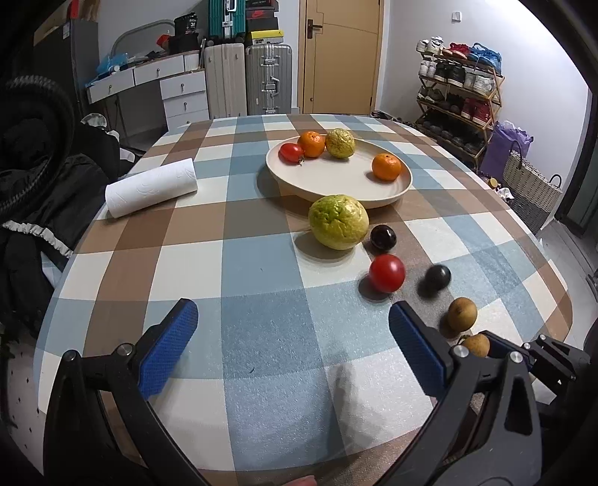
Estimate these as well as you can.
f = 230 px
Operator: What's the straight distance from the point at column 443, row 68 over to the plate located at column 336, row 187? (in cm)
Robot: Straight line: 190.3 centimetres.
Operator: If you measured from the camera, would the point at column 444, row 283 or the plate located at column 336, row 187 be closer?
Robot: I'd say the point at column 444, row 283.
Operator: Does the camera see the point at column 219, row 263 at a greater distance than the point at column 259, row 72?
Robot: No.
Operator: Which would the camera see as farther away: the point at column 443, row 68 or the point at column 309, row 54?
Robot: The point at column 309, row 54 is the farther one.
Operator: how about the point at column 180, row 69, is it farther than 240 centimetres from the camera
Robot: No.
